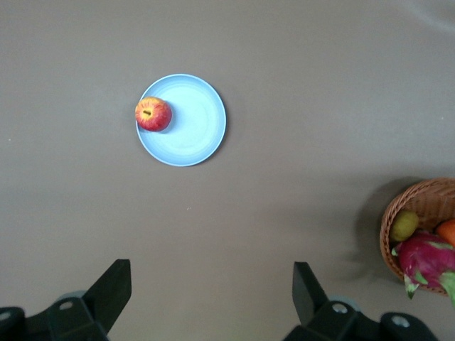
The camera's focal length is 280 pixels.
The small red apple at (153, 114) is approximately 7.4 cm in width.
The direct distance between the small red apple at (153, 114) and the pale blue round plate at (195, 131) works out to 10.2 cm.
